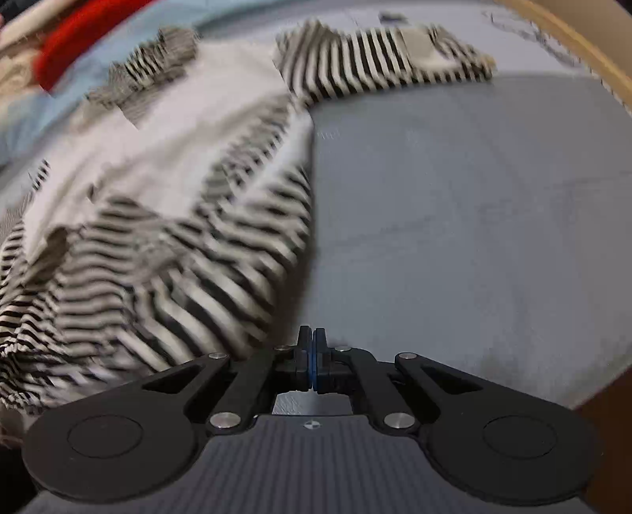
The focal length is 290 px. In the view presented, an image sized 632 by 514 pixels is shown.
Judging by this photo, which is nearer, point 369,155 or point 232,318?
point 232,318

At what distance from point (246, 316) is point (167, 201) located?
0.152 m

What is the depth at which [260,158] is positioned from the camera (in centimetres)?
25.6

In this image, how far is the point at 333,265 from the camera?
0.722ft

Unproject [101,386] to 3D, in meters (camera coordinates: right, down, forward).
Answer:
(-0.175, 0.099, 0.184)

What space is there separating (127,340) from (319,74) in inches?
13.38

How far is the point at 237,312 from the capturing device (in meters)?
0.191

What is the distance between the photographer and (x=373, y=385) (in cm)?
7.2

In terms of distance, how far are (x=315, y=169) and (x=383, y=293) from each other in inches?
5.19

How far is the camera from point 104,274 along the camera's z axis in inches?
8.87

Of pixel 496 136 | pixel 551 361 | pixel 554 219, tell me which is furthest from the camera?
pixel 496 136

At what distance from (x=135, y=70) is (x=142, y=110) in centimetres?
14.9

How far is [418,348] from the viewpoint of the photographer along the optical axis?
0.605 ft

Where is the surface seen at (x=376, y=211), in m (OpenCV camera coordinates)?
(0.051, -0.044, 0.232)

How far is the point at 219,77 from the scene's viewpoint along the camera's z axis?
373mm

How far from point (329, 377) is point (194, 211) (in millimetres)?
214

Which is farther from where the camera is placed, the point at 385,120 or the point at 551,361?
the point at 385,120

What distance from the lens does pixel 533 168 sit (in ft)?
0.727

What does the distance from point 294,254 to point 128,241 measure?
165mm

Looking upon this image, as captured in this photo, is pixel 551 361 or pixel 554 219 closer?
pixel 551 361

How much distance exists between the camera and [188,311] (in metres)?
0.195

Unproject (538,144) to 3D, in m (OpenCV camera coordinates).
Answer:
(0.244, -0.131, 0.232)

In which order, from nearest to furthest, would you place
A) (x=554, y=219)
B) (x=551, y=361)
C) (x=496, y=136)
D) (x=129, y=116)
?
(x=551, y=361) < (x=554, y=219) < (x=496, y=136) < (x=129, y=116)
